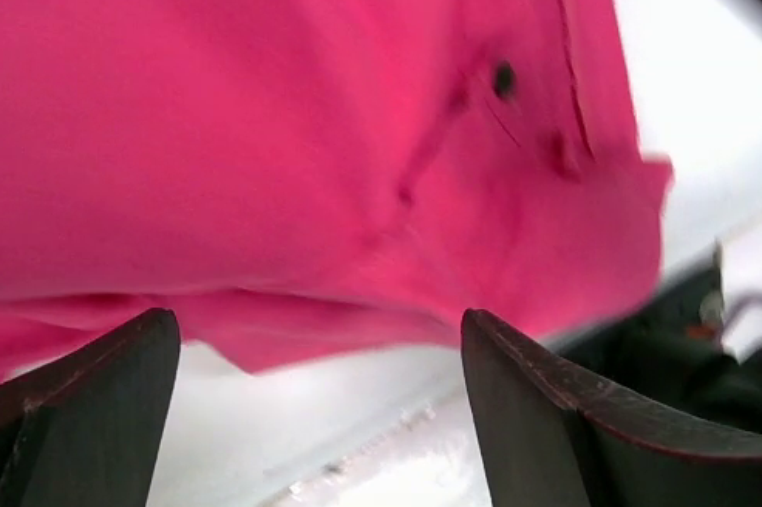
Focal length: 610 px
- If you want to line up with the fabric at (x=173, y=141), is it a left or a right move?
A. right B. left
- B.
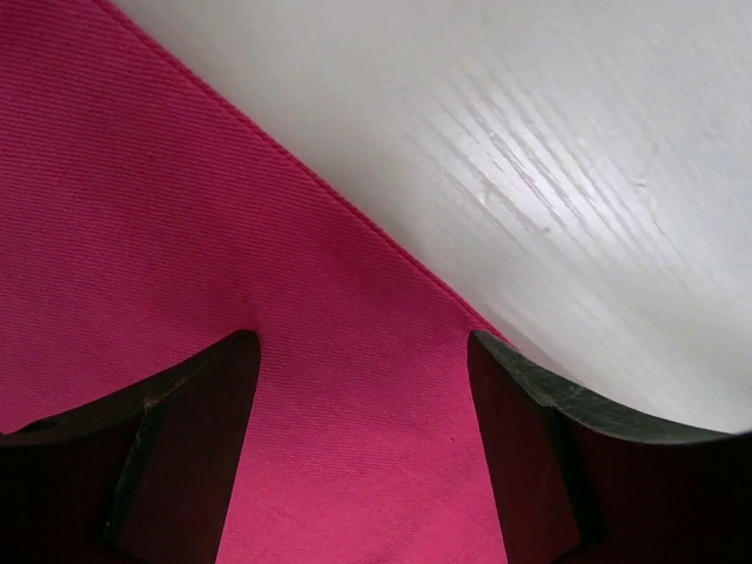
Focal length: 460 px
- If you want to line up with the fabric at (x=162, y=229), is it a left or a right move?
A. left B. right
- A.
